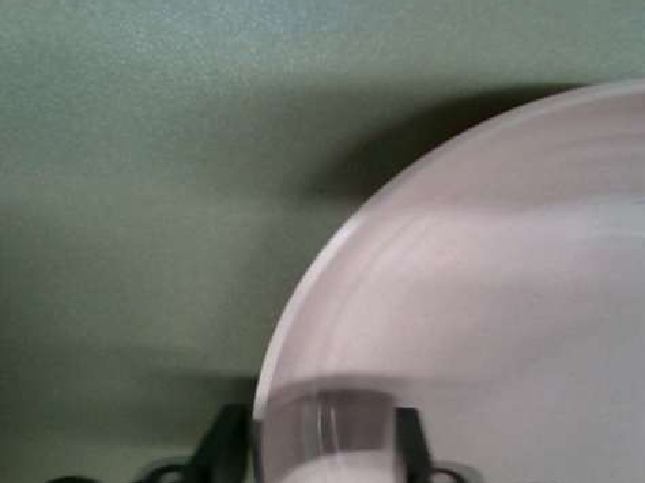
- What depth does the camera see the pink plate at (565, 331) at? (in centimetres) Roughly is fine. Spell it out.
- Fifteen centimetres
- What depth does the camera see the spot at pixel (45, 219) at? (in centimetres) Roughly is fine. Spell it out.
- Fifteen centimetres
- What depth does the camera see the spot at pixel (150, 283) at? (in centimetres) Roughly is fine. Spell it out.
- Sixteen centimetres
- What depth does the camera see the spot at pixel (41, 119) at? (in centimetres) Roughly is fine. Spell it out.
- Fifteen centimetres
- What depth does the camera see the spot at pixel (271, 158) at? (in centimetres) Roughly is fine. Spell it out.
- Fourteen centimetres
